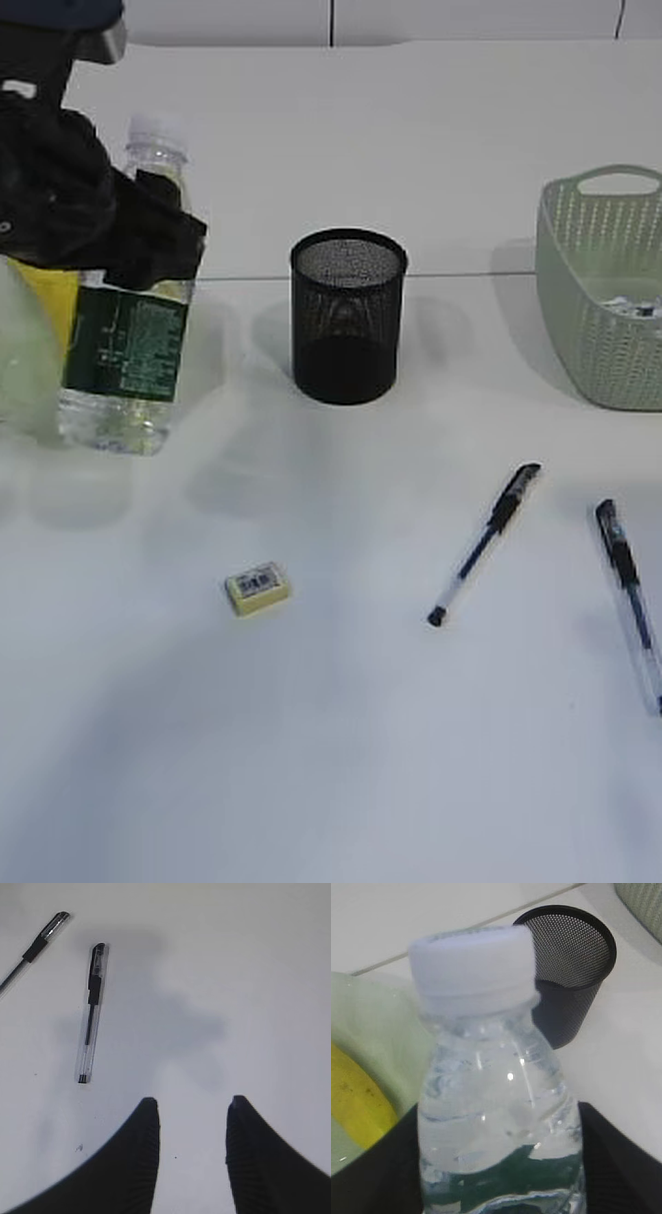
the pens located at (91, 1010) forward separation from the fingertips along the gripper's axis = 239 millimetres
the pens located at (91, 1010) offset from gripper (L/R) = 101 millimetres to the left
